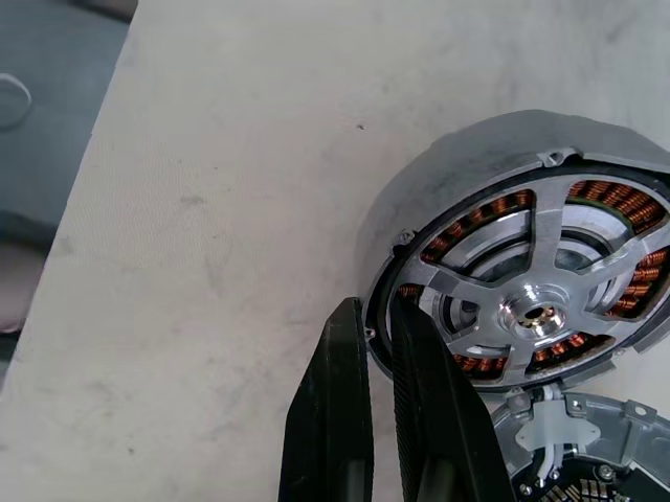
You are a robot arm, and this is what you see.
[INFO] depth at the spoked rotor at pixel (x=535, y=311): 10.6 centimeters.
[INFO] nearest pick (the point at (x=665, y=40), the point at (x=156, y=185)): The point at (x=156, y=185).
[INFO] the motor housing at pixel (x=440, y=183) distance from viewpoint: 9.8 centimeters.
